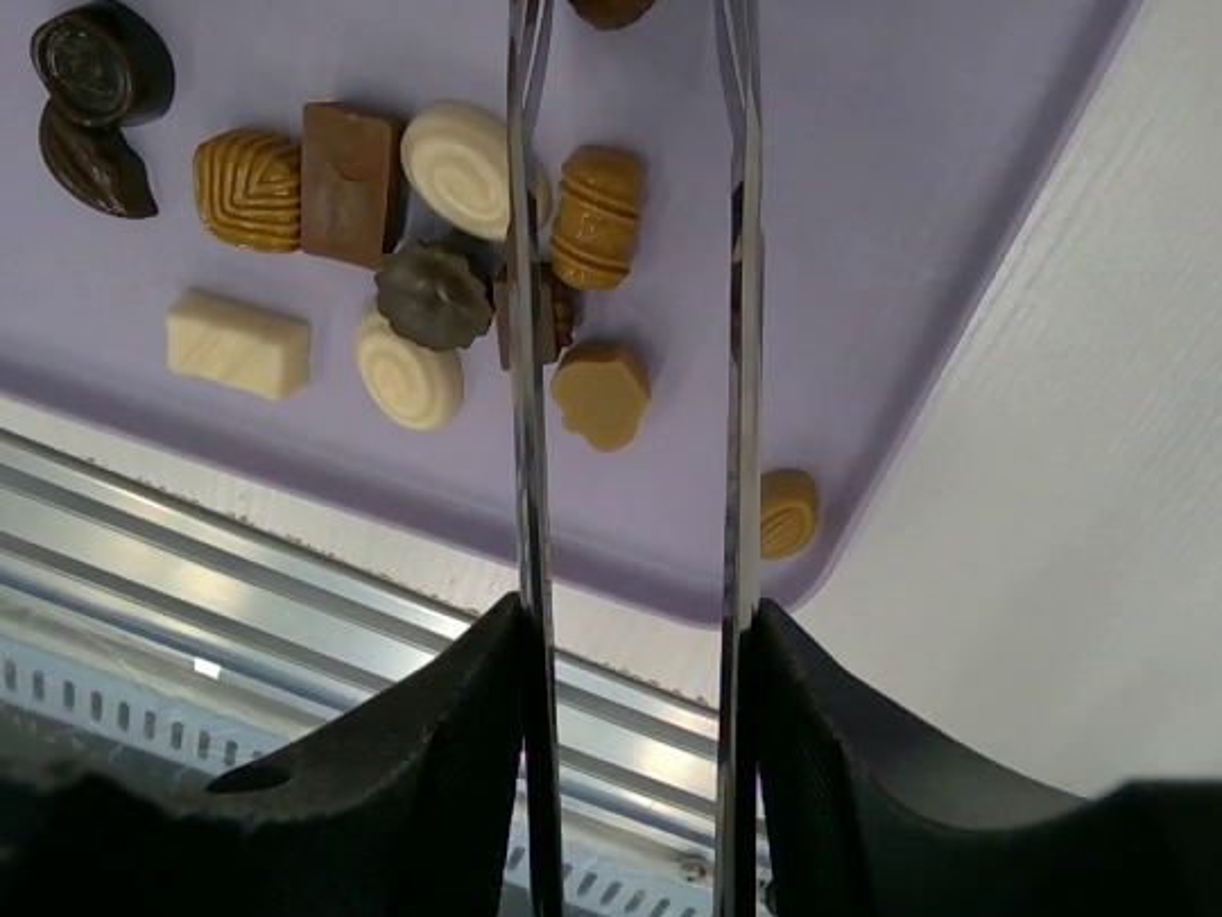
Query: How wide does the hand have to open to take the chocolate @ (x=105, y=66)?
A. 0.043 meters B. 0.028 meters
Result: B
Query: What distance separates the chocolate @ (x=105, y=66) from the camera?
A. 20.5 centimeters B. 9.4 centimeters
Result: A
